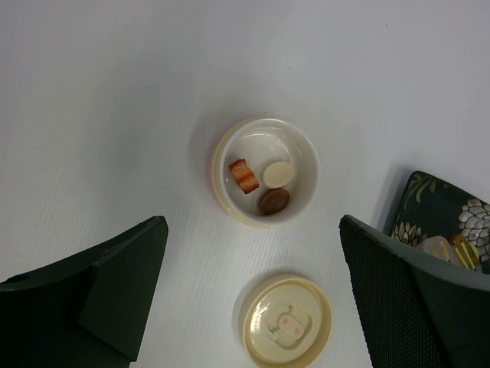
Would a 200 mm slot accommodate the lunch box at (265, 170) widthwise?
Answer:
Yes.
